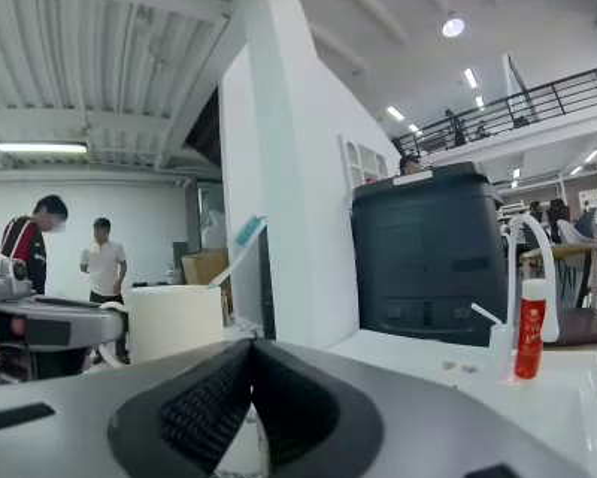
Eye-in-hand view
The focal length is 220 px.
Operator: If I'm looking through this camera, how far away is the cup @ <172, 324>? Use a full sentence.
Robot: The camera is separated from the cup @ <172, 324> by 15.5 centimetres.
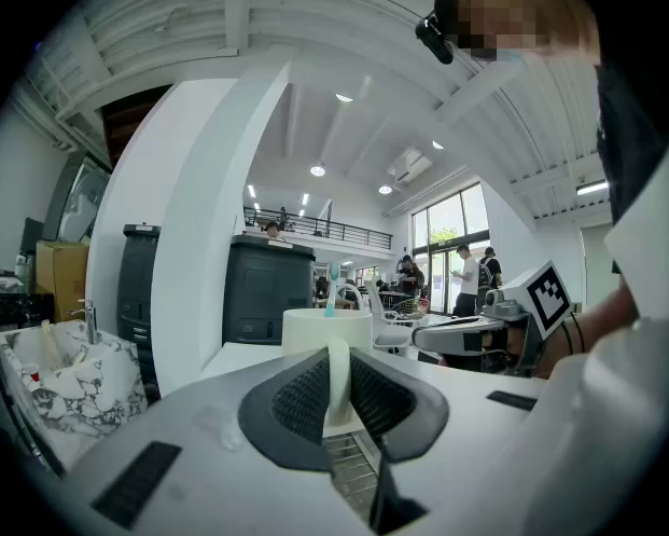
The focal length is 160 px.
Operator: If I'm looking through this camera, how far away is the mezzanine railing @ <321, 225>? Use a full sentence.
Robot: The camera is separated from the mezzanine railing @ <321, 225> by 638.5 centimetres.
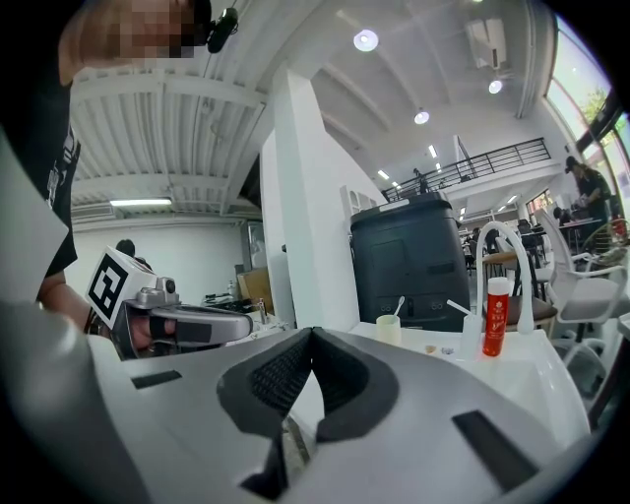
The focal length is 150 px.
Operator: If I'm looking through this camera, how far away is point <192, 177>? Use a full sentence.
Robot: The camera is separated from point <192, 177> by 195.2 centimetres.
